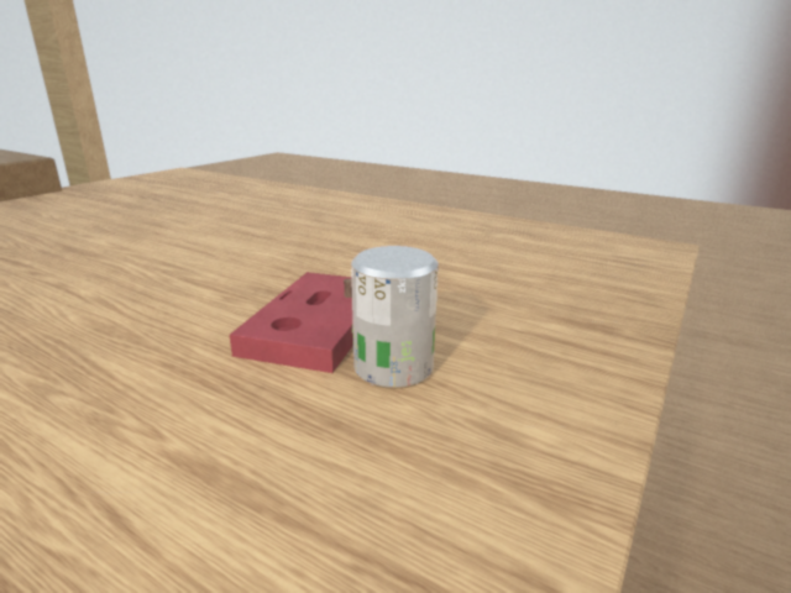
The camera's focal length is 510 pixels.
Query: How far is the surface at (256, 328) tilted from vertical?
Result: approx. 90 degrees
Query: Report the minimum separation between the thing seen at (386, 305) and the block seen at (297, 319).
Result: approx. 14 mm
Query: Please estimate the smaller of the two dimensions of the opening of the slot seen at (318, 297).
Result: approx. 19 mm
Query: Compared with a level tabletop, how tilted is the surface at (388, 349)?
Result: approx. 90 degrees
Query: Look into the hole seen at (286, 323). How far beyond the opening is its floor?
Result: approx. 11 mm
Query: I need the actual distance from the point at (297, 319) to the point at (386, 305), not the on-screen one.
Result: approx. 142 mm
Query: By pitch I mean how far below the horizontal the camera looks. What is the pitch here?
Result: approx. 24 degrees
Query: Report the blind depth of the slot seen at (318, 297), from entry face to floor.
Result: approx. 11 mm
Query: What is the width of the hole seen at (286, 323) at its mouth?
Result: approx. 30 mm
